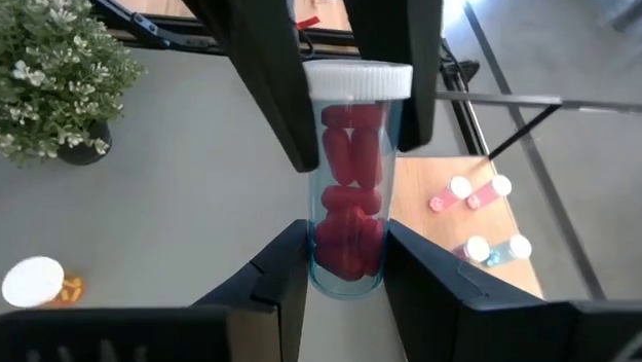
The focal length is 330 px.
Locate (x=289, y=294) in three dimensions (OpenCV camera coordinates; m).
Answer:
(-0.007, 0.024, 0.070)

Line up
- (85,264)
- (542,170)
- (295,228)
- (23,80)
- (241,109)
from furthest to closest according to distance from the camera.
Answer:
(542,170)
(241,109)
(85,264)
(23,80)
(295,228)

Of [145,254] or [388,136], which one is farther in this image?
[145,254]

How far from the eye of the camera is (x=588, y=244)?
1496 mm

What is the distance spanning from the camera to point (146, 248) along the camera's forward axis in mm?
399

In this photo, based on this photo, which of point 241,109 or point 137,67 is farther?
point 241,109

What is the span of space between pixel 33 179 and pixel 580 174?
209.4cm

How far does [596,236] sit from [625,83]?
3.932ft

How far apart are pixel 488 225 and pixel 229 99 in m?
0.420

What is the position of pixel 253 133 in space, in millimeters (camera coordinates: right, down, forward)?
(-101, -71, 498)

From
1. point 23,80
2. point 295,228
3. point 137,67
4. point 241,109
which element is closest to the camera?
point 295,228

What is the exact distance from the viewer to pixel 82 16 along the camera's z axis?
1.031ft

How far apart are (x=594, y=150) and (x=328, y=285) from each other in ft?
7.292

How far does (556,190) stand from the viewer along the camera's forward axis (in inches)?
62.74

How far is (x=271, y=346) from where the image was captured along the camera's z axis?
0.057 metres

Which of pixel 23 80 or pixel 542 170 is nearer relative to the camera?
pixel 23 80

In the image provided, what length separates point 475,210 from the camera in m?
0.464

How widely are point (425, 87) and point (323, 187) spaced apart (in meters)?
0.036

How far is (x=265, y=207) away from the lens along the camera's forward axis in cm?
45.2

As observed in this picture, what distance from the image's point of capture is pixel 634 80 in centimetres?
210.4

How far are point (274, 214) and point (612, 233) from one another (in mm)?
1807

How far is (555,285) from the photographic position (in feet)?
4.506

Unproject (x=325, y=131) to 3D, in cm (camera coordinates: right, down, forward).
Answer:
(0.1, -1.2, 7.9)
